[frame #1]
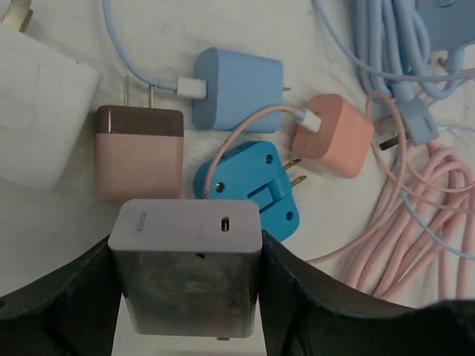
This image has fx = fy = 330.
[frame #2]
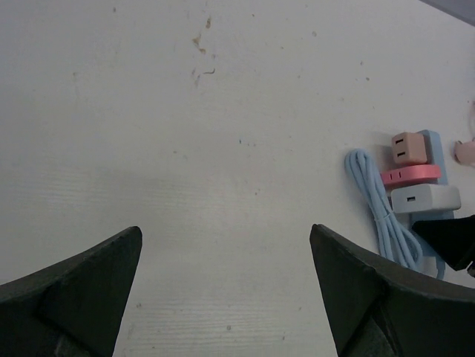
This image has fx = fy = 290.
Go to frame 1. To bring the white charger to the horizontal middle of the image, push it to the right.
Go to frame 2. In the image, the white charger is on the right.
